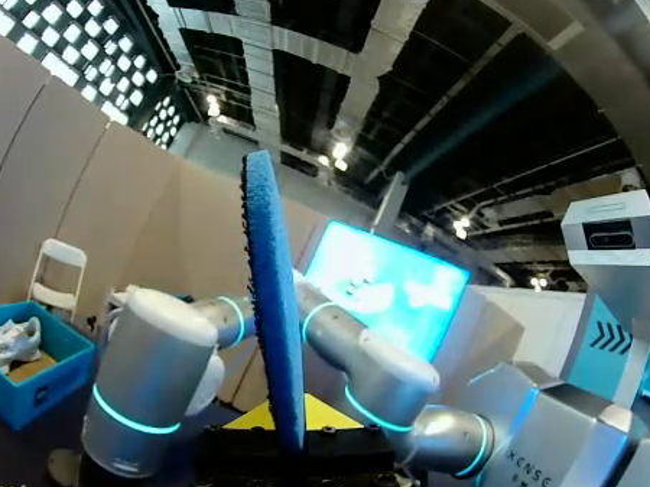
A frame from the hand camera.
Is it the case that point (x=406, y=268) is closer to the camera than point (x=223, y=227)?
yes
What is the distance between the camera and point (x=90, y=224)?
Measured from the camera, point (x=90, y=224) is 2.04 metres away.
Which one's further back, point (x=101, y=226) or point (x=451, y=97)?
Of the two, point (x=101, y=226) and point (x=451, y=97), the farther is point (x=451, y=97).
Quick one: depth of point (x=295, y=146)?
Point (x=295, y=146) sits 8.66 metres from the camera.
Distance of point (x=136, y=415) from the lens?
The z-distance from the camera to point (x=136, y=415) is 0.19 metres.
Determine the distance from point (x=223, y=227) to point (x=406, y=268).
The direct distance between point (x=223, y=227) and point (x=406, y=268) works out to 1.52 metres.
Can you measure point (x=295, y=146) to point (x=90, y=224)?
The direct distance between point (x=295, y=146) and point (x=90, y=224) works out to 7.22 metres.
